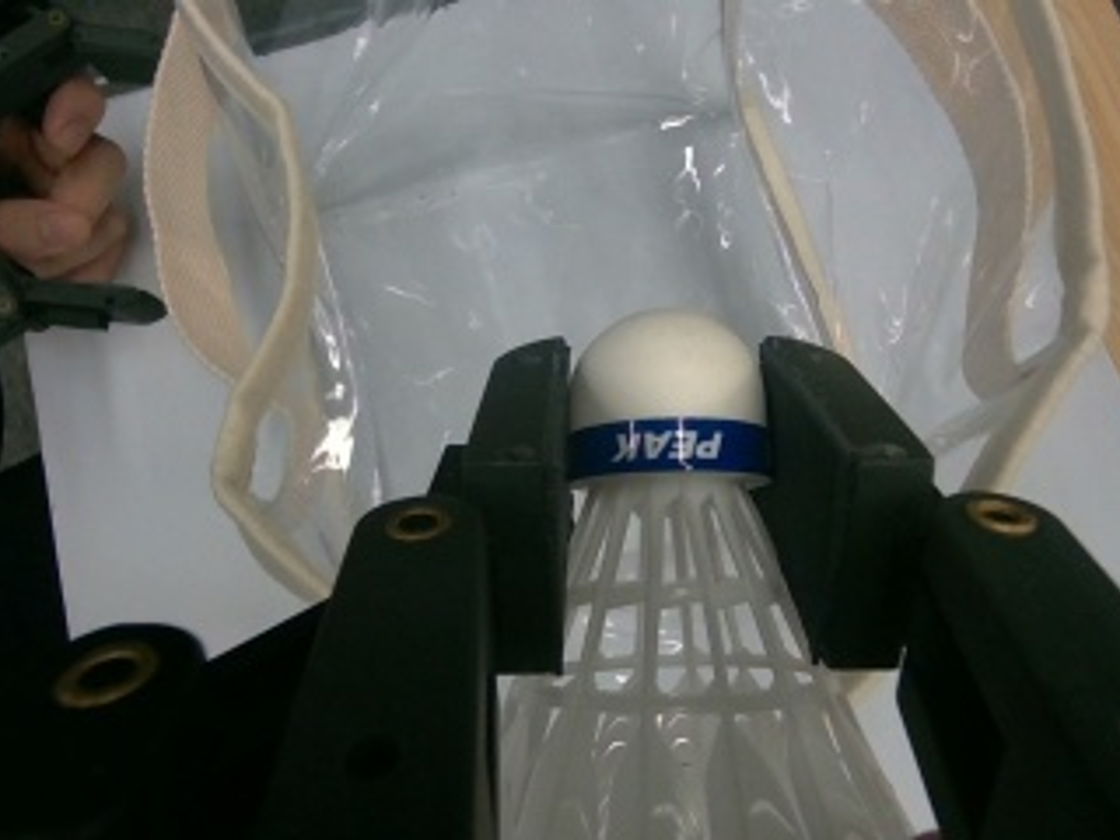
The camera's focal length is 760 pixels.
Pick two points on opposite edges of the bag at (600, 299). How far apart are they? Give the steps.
Physical size ≈ 21.6 cm
Opposite edges: (169, 299), (1104, 299)
Apparent size = 1104 − 169 = 935 px
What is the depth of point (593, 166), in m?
0.379
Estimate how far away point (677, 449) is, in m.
0.096
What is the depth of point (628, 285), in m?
0.365
